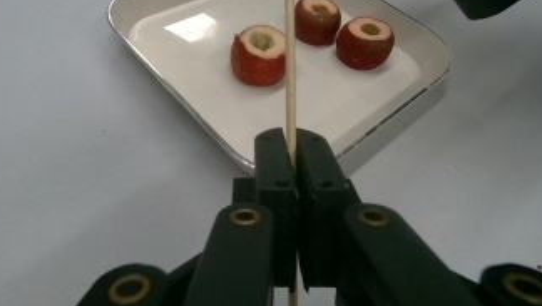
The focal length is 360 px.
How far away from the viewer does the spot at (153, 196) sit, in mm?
Roughly 146 mm from the viewpoint.
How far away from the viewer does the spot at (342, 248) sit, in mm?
Roughly 73 mm from the viewpoint.
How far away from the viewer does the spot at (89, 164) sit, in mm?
Roughly 149 mm from the viewpoint.
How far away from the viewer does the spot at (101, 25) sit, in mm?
Roughly 202 mm from the viewpoint.
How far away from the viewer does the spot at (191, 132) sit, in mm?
Roughly 168 mm from the viewpoint.
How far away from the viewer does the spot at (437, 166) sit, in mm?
Roughly 180 mm from the viewpoint.
